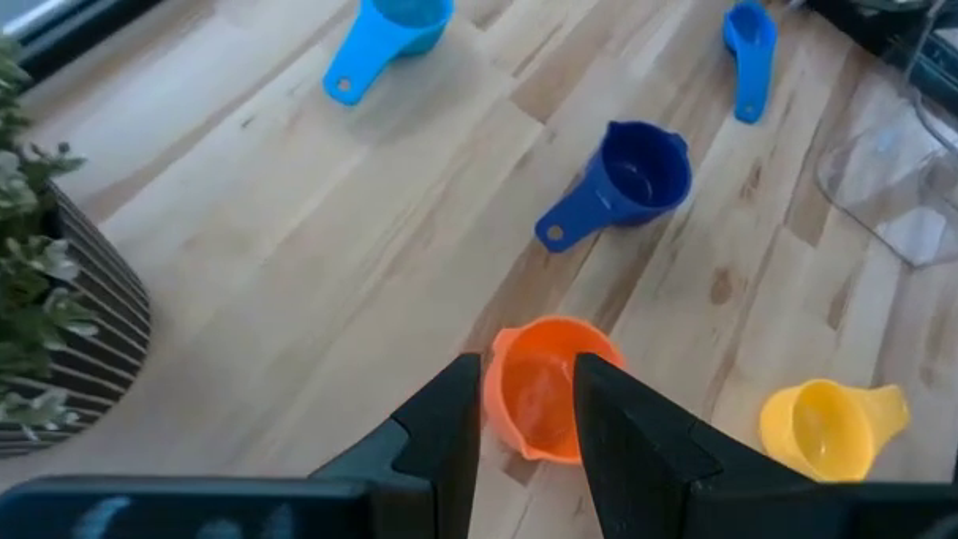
Input: If the robot grabbed at the view's centre and missed the yellow cup at (829,424), on which side of the yellow cup at (829,424) did that attempt land, left or right?
Output: Left.
Input: Should someone who says the dark blue cup at (650,152) appears right of the gripper in the wrist camera view be corrected?
Output: No.
Input: Which border of the frame, right or left, lies furthest from the yellow cup at (829,424)?
Output: Left.
Input: Sweeping upward from the bottom border of the picture, would the orange measuring cup at (527,380) be reached after the dark blue cup at (650,152)?
Output: No.
